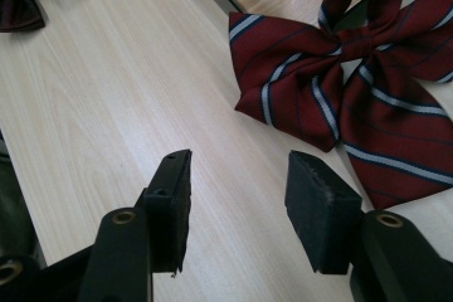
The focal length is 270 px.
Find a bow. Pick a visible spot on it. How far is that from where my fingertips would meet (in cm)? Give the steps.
Where the fingertips would meet: at (233, 166), depth ≈ 11.2 cm
Bow: at (413, 156), depth ≈ 15.3 cm
Ahead = object depth - fingertip depth = 15.3 - 11.2 = 4.1 cm
Right of the fingertips ≈ 10.5 cm
Down from the fingertips ≈ -0.3 cm
Distance = √(ahead² + right² + down²) = √(4.1² + 10.5² + (-0.3)²) = 11.3 cm
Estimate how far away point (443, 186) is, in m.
0.147
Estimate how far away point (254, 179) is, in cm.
18.4
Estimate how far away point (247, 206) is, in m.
0.182
